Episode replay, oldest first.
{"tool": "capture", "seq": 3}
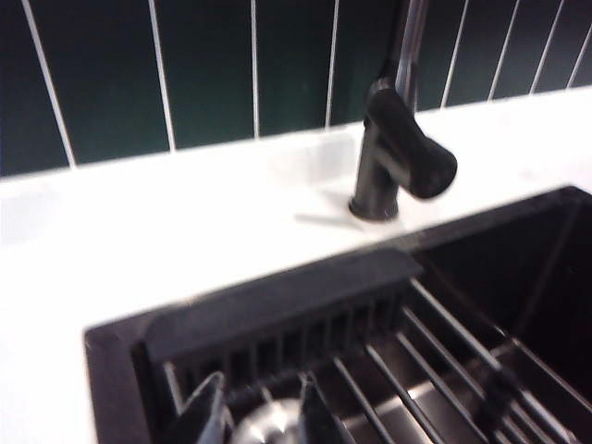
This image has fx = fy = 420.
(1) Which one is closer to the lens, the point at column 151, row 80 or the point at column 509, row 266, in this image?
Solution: the point at column 151, row 80
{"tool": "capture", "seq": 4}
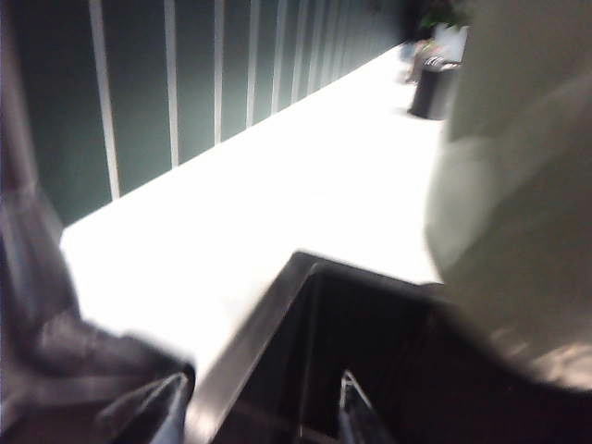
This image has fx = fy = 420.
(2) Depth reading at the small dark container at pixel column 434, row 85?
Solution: about 85.4cm
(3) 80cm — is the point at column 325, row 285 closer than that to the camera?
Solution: yes
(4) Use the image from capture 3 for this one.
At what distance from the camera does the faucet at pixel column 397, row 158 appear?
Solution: about 33.0cm
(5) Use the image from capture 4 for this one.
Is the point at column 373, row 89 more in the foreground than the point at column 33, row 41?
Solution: no
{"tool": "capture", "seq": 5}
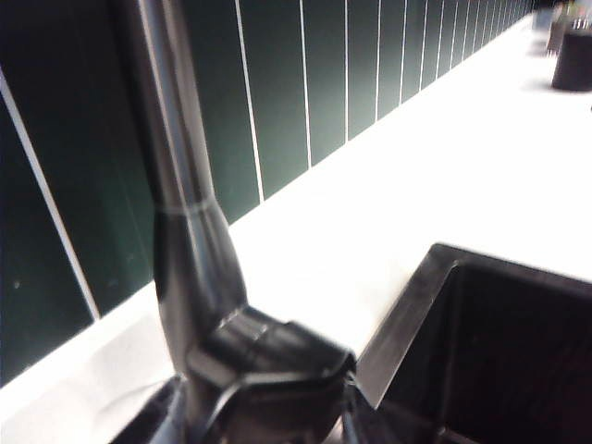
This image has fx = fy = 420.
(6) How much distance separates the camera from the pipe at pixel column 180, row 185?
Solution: about 15.9cm
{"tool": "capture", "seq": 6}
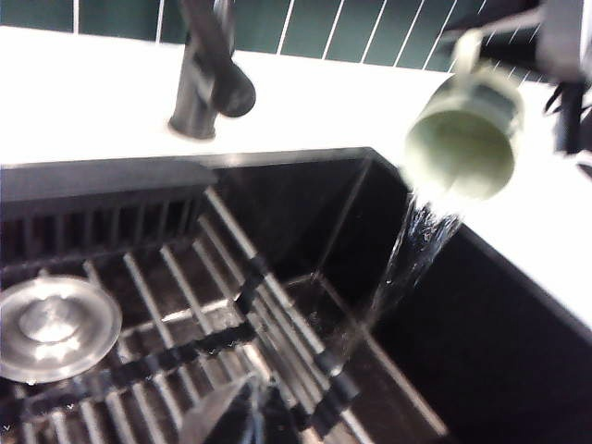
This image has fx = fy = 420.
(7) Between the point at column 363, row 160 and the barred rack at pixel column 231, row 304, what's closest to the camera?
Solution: the barred rack at pixel column 231, row 304
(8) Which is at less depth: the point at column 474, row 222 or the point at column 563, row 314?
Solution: the point at column 563, row 314
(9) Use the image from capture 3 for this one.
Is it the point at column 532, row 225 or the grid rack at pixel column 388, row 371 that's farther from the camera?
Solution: the point at column 532, row 225
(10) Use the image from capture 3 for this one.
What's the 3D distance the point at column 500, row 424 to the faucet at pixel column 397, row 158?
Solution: about 19.9cm
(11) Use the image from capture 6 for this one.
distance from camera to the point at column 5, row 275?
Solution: about 31.2cm
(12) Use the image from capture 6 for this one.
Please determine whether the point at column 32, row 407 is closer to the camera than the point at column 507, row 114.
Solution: yes
